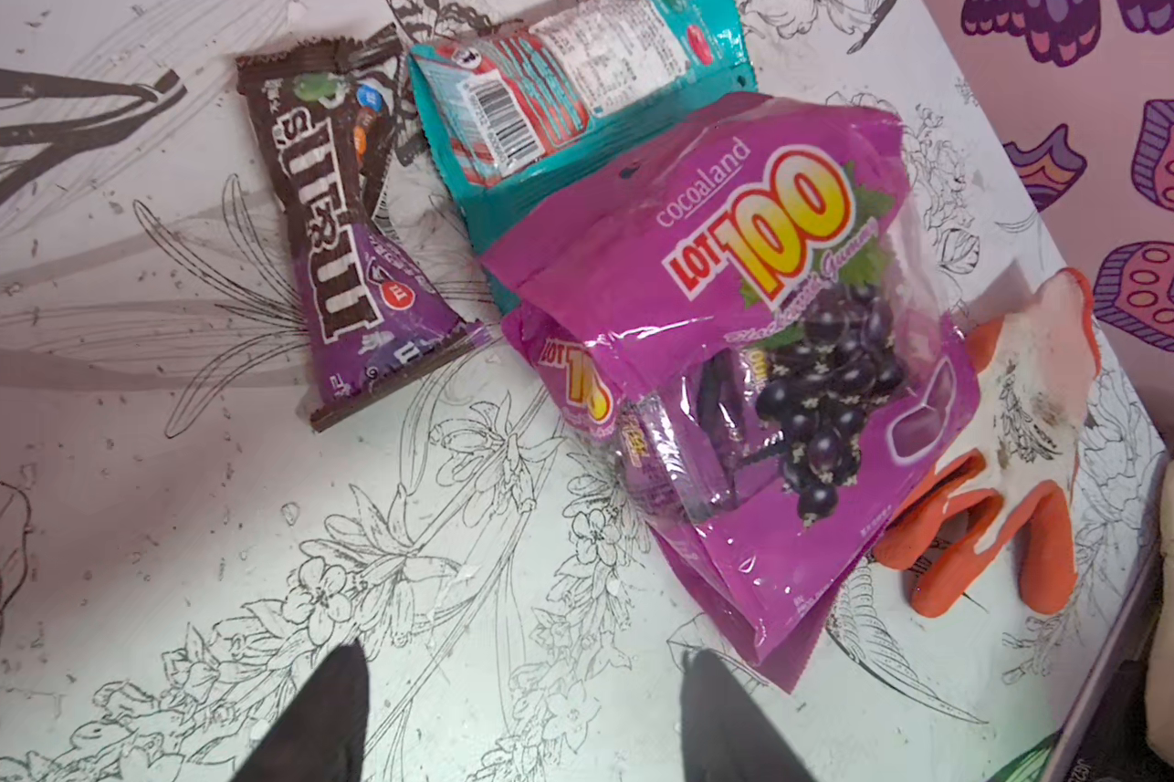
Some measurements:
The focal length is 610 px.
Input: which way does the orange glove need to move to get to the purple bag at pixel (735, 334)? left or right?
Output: left
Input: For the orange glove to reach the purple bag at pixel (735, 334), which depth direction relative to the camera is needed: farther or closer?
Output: closer
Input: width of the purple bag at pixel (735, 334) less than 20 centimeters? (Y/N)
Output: Y
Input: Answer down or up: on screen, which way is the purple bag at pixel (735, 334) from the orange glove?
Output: up
